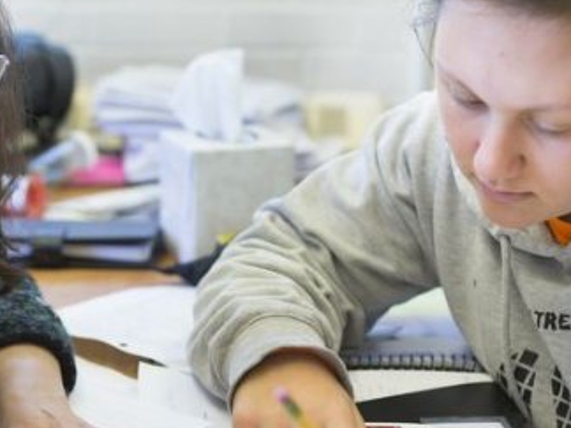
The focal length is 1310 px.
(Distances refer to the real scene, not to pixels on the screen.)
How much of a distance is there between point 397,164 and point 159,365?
33 centimetres

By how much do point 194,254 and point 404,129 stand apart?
0.44 m

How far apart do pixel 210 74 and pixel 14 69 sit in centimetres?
57

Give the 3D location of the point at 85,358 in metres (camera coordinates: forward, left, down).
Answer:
(1.40, 0.22, 0.16)

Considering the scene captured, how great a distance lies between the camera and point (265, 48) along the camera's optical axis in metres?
2.65

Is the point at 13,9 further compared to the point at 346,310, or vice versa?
the point at 13,9

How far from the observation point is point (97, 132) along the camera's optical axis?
2422 millimetres

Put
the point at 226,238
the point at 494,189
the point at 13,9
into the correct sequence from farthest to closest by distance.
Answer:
the point at 13,9 > the point at 226,238 > the point at 494,189

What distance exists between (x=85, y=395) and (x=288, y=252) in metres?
0.29

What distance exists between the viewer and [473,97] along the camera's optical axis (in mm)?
1084

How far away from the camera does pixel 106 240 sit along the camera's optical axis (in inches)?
71.1

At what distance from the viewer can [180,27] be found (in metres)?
2.62

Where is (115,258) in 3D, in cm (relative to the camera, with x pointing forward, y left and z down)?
(177, 23, 6)

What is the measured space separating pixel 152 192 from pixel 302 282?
29.0 inches

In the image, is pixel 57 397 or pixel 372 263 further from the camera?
pixel 372 263

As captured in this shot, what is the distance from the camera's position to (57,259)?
5.78 ft

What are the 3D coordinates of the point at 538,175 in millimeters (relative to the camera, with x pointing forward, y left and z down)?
(1084, -200, -30)

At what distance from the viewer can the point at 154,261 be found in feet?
5.86

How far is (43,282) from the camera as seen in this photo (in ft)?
5.56

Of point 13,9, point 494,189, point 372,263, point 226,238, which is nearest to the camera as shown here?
point 494,189

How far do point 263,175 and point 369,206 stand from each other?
1.25 feet

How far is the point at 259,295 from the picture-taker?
4.31ft

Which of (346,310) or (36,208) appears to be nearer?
(346,310)
